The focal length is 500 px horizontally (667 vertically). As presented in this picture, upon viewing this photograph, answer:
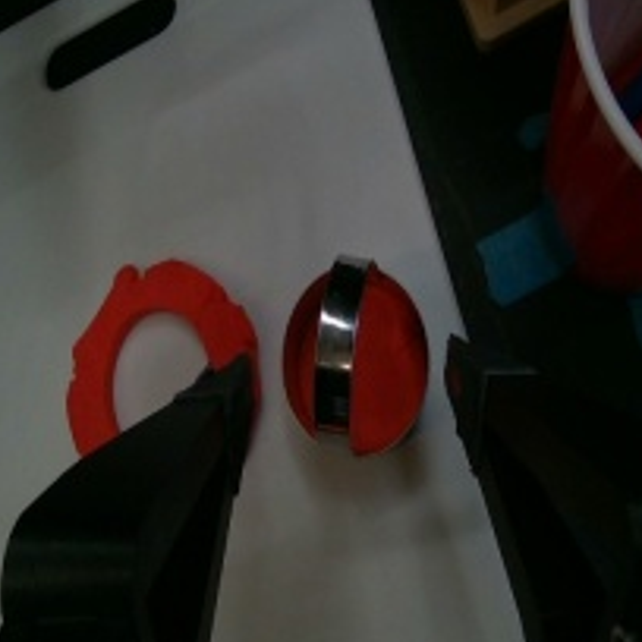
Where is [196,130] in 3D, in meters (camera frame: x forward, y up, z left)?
(0.249, 0.072, 0.063)

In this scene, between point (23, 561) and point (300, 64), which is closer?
point (23, 561)

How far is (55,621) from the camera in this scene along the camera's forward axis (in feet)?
0.234

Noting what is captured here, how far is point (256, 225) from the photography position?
0.235 m

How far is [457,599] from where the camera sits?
199mm

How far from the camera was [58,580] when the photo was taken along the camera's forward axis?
7.1 centimetres

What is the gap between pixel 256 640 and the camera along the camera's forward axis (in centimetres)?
21.1

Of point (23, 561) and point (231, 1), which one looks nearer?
point (23, 561)

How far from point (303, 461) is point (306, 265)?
0.066 meters

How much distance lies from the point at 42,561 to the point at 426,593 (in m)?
0.165

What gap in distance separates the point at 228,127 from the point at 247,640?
17.8cm

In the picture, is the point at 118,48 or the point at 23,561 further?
the point at 118,48

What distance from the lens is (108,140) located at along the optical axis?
10.15 inches

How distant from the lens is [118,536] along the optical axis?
7.3cm

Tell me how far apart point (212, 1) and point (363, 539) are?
0.217m

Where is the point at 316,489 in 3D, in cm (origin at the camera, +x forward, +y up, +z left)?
(21.7, -5.5, 0.2)

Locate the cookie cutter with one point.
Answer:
[354, 350]

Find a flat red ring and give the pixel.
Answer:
[155, 366]

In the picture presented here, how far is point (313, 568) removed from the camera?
0.212m
